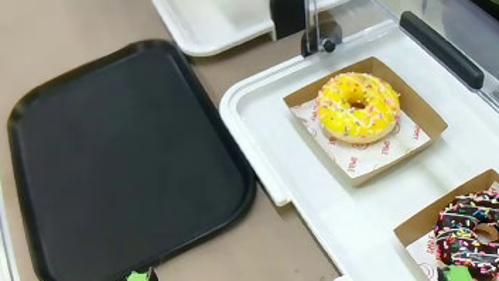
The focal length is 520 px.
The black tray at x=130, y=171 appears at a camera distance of 22.9 inches.
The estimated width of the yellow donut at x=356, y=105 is 3.6 inches.
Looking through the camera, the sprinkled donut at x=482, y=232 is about 18.0 inches away.
